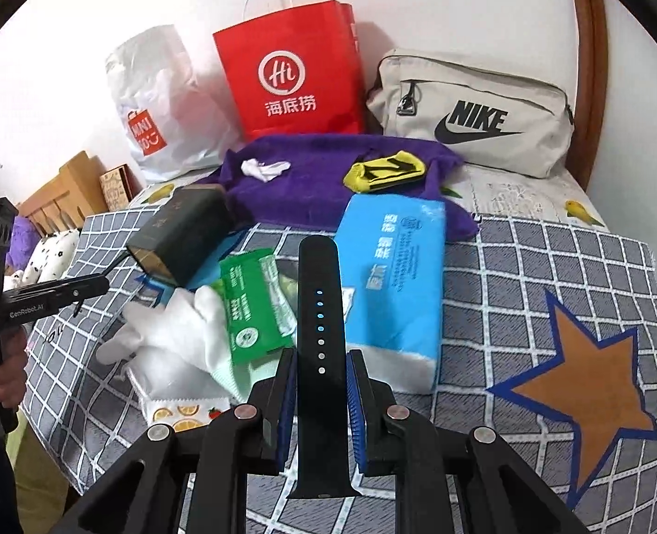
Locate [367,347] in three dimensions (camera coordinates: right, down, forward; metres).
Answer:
(0.022, 0.044, 0.153)

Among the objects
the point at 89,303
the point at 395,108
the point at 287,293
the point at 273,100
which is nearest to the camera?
the point at 287,293

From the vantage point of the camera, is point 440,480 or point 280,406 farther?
point 280,406

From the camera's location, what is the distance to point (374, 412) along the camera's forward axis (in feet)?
0.25

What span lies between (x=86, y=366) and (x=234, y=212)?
263 mm

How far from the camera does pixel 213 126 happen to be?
476 millimetres

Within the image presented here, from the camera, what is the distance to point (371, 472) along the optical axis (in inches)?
2.47

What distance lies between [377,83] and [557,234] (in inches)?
16.15

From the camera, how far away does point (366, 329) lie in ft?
0.52

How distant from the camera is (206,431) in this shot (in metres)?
0.06

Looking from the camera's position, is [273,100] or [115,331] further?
[273,100]

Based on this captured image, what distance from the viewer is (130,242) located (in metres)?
0.27

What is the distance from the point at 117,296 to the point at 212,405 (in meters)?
0.23

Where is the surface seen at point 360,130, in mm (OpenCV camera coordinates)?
(58, -243, 465)

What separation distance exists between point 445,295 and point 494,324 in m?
0.05

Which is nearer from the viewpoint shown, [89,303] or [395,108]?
[89,303]

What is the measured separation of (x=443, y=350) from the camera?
0.635ft

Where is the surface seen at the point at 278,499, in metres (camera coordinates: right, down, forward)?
(-0.031, 0.149, 0.137)

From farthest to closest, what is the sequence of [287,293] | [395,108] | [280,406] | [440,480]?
[395,108], [287,293], [280,406], [440,480]

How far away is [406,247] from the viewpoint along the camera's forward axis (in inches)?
7.76

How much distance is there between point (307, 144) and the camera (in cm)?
46.6

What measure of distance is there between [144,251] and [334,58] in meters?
0.39

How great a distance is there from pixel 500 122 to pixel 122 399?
59.0 cm
